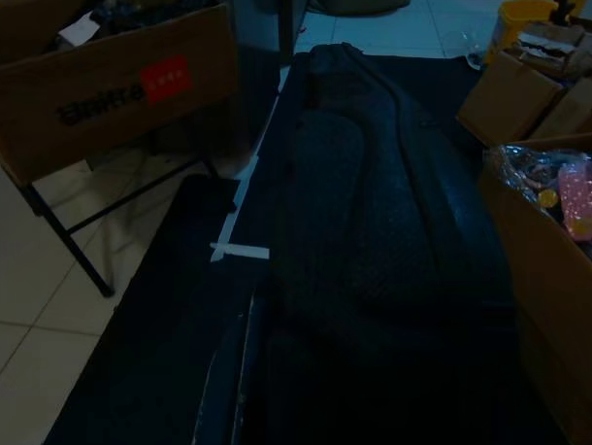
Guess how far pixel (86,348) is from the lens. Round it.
roughly 85 cm

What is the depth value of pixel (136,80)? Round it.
roughly 67 cm

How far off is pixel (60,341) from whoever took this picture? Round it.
roughly 86 cm

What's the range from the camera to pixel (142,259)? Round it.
roughly 100 cm

